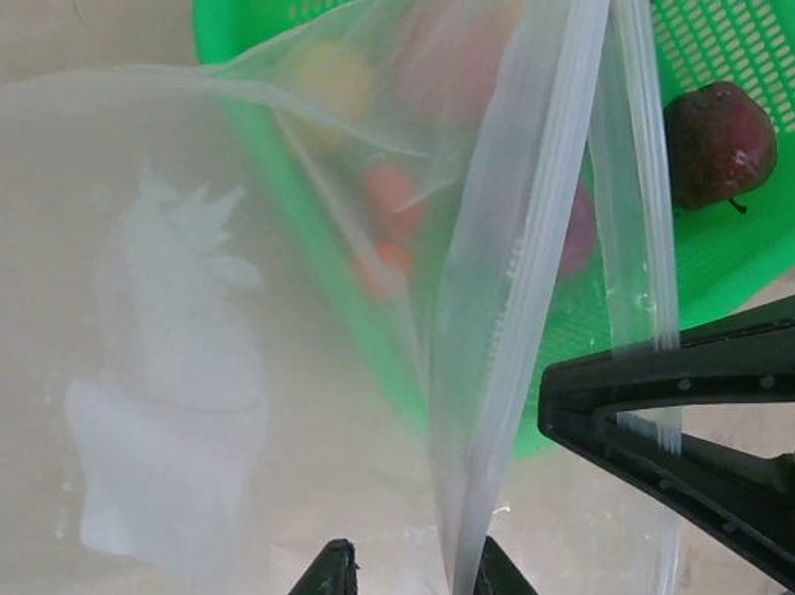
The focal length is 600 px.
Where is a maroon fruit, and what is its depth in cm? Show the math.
Position in the image: (719, 140)
Edges: (716, 83), (727, 199)
Span in pixels = √((727 - 716)² + (199 - 83)²) = 117 px
Real span ≈ 7.6 cm
Distance from the camera = focal length · real span / span in pixels = 600 · 7.6 / 117 = 39.0 cm
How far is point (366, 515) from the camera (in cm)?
33.6
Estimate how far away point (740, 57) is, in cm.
40.5
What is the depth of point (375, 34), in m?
0.32
